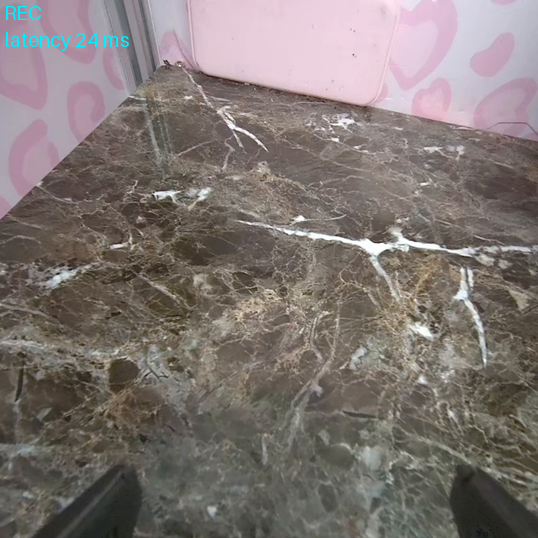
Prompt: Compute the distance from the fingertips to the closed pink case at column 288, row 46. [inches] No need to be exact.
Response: Roughly 15 inches

